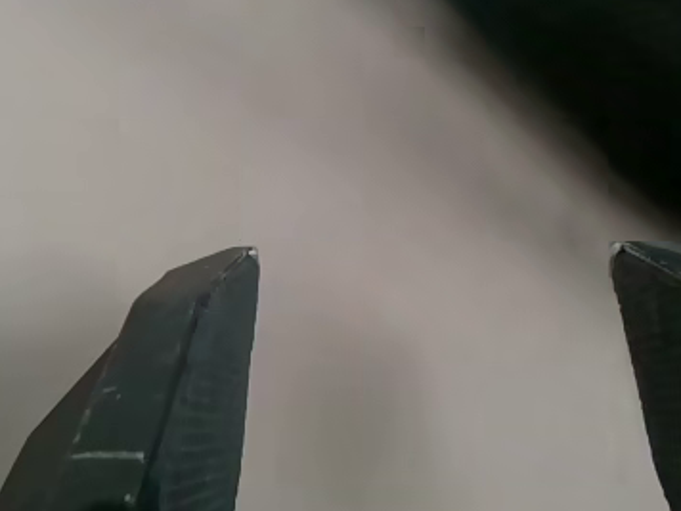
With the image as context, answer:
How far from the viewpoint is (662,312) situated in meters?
0.085

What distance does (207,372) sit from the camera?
7.5cm

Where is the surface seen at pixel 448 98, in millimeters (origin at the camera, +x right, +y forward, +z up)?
(26, 176, 37)

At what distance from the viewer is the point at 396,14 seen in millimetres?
189

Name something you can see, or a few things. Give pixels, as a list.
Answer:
- pouch (651,56)

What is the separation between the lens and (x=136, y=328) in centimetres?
7.4

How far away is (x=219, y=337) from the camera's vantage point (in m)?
0.080

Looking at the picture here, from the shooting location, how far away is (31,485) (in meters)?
0.061

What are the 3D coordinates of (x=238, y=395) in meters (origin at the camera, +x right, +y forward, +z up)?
(-0.011, 0.083, -0.015)

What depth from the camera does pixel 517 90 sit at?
0.190 metres

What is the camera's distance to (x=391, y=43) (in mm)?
182
